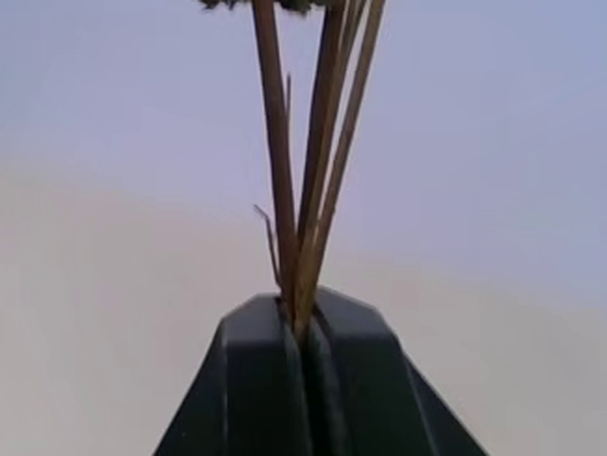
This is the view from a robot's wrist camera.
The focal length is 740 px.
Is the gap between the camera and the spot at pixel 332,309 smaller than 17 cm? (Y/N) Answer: Y
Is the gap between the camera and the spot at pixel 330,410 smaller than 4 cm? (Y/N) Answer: N
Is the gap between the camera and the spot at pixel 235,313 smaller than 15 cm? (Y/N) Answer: Y
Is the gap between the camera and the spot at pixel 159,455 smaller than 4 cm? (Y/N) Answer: N
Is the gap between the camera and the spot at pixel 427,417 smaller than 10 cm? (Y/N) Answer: Y
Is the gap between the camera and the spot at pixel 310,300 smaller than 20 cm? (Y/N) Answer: Y
